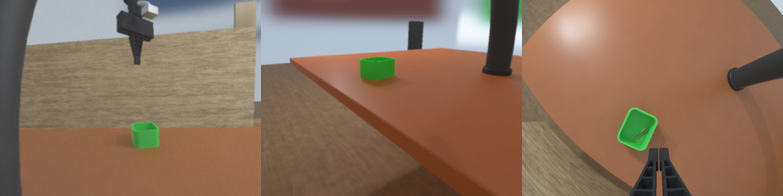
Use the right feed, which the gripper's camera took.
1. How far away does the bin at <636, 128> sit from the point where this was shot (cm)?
About 36.5 centimeters
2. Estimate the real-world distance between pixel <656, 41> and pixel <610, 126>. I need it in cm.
About 30.3 centimeters
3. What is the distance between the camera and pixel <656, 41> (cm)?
About 41.6 centimeters
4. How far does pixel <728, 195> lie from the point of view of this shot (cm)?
About 38.0 centimeters
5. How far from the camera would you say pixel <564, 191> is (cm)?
About 44.5 centimeters
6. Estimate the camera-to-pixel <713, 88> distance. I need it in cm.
About 42.6 centimeters
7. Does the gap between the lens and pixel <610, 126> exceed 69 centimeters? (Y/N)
N
